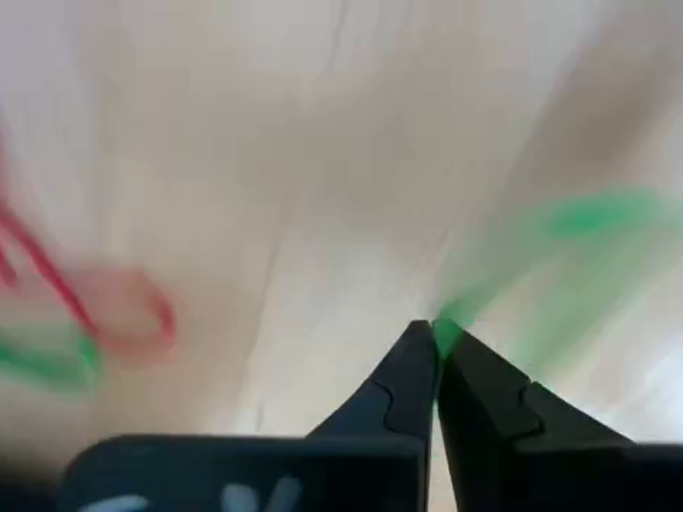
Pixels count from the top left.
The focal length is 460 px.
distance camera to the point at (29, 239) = 13 cm
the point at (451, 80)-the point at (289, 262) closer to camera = the point at (451, 80)
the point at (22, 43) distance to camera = 10 cm
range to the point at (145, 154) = 11 cm
